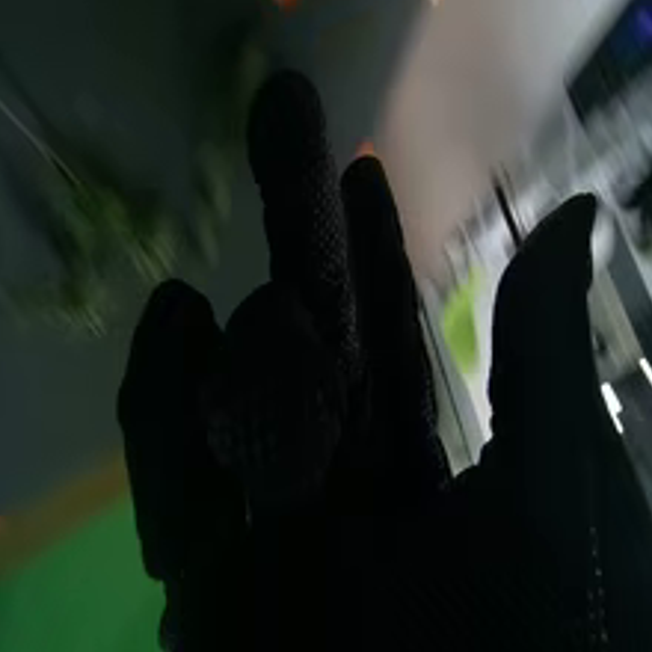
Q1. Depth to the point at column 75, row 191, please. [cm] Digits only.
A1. 14.3

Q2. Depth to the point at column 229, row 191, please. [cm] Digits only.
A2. 19.5

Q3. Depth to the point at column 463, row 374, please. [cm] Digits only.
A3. 302.2

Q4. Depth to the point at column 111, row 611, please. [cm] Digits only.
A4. 43.7

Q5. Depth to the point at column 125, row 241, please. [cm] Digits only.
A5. 16.2

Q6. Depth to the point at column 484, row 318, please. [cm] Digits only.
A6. 287.2

